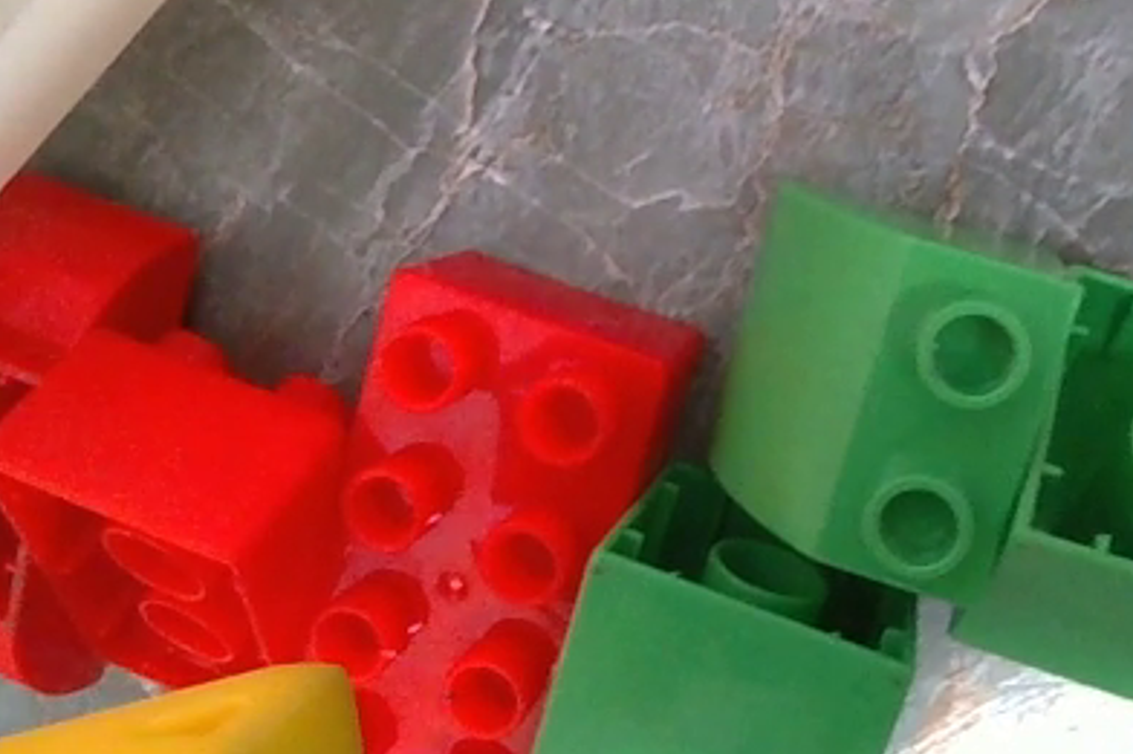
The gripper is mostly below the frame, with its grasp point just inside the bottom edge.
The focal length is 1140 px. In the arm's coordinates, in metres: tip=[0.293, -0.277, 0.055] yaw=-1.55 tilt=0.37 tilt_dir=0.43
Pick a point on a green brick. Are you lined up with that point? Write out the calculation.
Green brick: pixel (735, 674)
Where the gripper would land: (750, 663)
Gap right in the image ≈ -0.001 m
Gap up in the image ≈ -0.002 m
Image right, in the arm's axes = (cos(yaw), sin(yaw)) = (cos(-1.55), sin(-1.55)) = (0.021, -1.000)
Image up, in the arm's axes = (-sin(yaw), cos(yaw)) = (1.000, 0.021)
Move = gap right · image right + gap up · image up = -0.001 · (0.021, -1.000) + (-0.002) · (1.000, 0.021) = (-0.002, 0.001) m
New position = tip + move = (0.293, -0.277) + (-0.002, 0.001) = (0.291, -0.276) m
Length of the move = √((-0.002)² + 0.001²) = 0.002 m
Lined up (within 0.02 m)? 0.002 < 0.02, so yes
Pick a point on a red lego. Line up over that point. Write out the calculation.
Red lego: pixel (521, 397)
Where the gripper would land: (750, 663)
Gap right in the image ≈ -0.025 m
Gap up in the image ≈ 0.022 m
Image right, in the arm's axes = (cos(yaw), sin(yaw)) = (cos(-1.55), sin(-1.55)) = (0.021, -1.000)
Image up, in the arm's axes = (-sin(yaw), cos(yaw)) = (1.000, 0.021)
Move = gap right · image right + gap up · image up = -0.025 · (0.021, -1.000) + 0.022 · (1.000, 0.021) = (0.021, 0.025) m
New position = tip + move = (0.293, -0.277) + (0.021, 0.025) = (0.314, -0.252) m
Length of the move = √(0.021² + 0.025²) = 0.033 m
Lined up to begin with (within 0.02 m)? 0.033 ≥ 0.02, so no
